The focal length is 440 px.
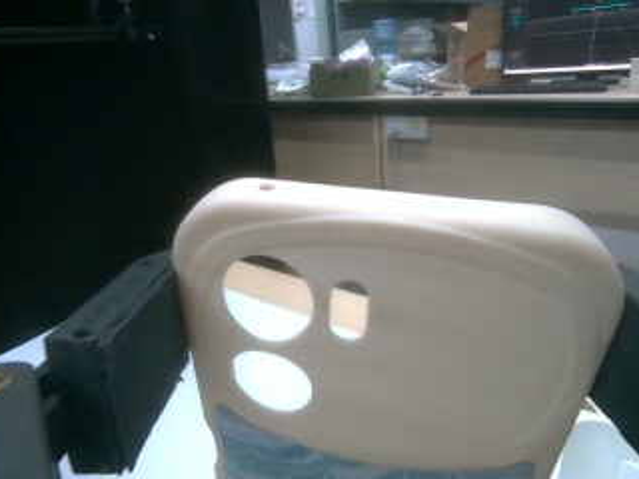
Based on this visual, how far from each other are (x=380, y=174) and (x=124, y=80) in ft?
3.299

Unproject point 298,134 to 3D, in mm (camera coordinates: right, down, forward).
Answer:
(-94, -480, 1991)

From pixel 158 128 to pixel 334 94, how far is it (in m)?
0.724

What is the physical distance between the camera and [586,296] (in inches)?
2.76

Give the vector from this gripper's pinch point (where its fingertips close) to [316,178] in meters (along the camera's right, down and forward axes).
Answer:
(-0.024, -0.292, 1.925)

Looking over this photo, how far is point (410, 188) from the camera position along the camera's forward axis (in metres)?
1.786

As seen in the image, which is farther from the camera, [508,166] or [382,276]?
[508,166]

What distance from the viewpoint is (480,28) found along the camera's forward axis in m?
1.696

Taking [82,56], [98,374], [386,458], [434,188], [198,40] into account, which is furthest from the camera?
[434,188]

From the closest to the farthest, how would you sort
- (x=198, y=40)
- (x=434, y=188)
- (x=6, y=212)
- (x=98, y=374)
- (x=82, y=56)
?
(x=98, y=374) → (x=6, y=212) → (x=82, y=56) → (x=198, y=40) → (x=434, y=188)

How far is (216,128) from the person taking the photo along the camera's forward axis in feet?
5.020

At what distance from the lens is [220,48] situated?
1.410 metres

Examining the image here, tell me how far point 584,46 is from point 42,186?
1859mm

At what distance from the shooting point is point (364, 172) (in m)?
1.873

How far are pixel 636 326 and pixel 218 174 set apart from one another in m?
1.580

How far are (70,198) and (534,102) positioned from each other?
137.5 cm

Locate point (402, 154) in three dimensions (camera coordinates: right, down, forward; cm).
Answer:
(33.5, -34.1, 173.8)

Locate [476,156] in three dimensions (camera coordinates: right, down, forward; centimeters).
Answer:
(57.7, -30.5, 157.8)

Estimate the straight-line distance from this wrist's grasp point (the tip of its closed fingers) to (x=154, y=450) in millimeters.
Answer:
337

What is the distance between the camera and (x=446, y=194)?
1708 mm

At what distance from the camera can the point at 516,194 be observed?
1.555 m

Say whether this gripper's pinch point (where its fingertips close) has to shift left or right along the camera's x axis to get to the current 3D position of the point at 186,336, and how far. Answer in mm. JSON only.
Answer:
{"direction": "left", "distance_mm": 40}

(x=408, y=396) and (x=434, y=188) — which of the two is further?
(x=434, y=188)

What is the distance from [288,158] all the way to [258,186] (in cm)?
204.7

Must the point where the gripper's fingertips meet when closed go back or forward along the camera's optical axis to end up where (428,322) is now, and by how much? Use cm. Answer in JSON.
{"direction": "back", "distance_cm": 3.5}

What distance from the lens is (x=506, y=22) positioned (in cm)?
168.8

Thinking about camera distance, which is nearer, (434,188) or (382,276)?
(382,276)
